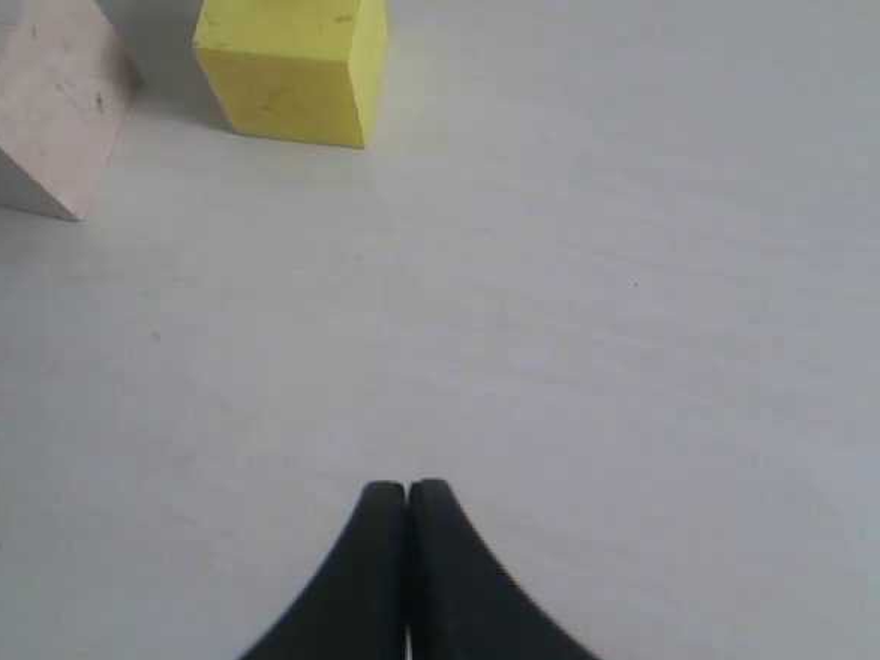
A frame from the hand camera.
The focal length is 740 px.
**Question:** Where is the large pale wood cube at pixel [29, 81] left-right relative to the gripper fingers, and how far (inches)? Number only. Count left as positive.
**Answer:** +5.3

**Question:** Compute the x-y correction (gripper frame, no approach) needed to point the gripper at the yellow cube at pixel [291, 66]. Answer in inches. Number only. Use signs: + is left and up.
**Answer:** (+1.6, +2.7)

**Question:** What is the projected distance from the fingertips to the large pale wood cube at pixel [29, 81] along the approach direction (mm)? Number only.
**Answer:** 187

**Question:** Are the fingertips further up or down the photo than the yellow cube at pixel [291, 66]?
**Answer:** down

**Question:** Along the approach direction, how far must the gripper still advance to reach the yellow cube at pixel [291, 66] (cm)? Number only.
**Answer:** 19.6

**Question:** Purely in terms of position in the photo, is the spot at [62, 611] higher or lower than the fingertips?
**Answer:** lower

